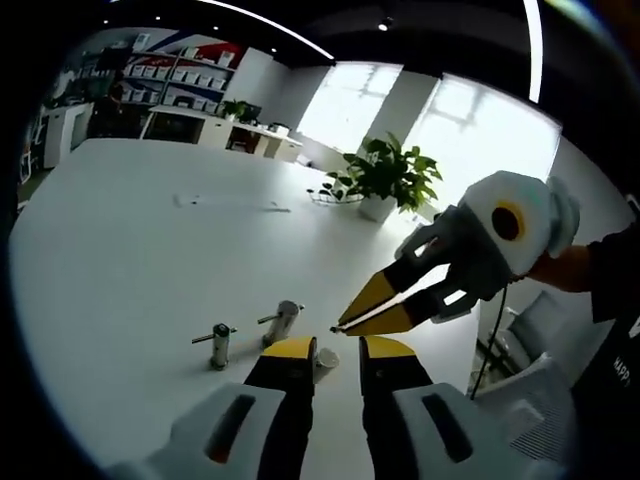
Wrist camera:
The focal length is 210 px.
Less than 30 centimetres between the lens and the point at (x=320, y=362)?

Yes

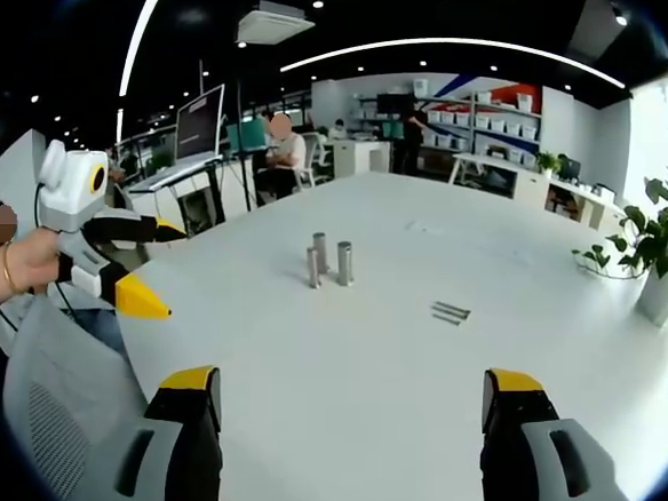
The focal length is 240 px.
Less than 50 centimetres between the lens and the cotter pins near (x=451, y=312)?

Yes

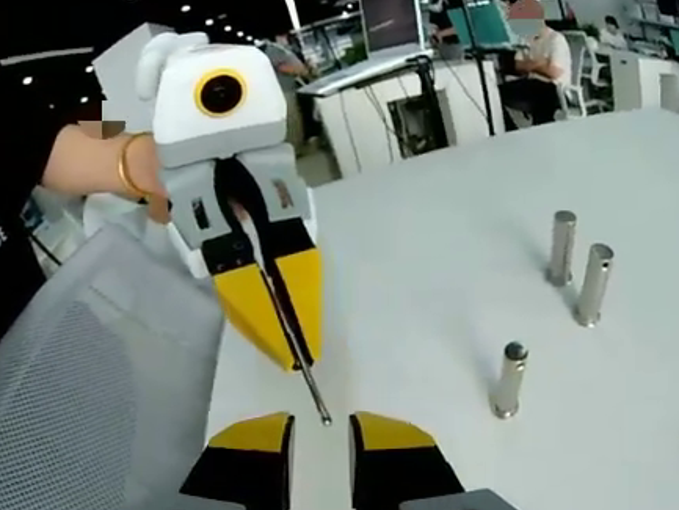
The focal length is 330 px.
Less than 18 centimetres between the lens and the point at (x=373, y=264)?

No

